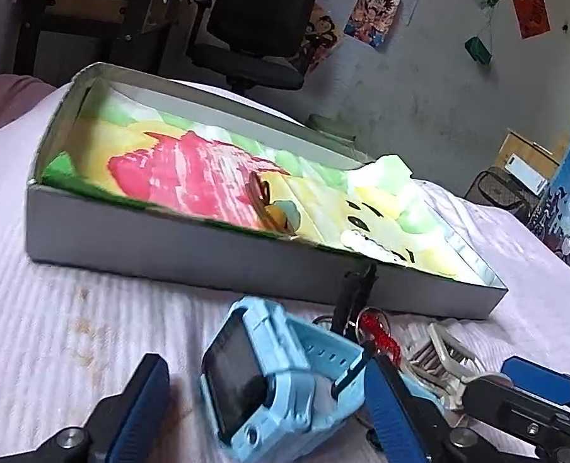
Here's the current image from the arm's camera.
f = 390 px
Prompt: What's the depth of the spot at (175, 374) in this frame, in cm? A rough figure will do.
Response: approx. 12 cm

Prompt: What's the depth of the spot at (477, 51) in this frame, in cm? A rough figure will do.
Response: approx. 211 cm

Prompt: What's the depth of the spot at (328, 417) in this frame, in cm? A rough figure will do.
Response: approx. 10 cm

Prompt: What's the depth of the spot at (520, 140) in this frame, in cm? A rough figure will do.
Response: approx. 169 cm

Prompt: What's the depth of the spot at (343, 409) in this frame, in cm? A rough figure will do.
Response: approx. 11 cm

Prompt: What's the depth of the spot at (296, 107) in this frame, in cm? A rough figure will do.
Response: approx. 222 cm

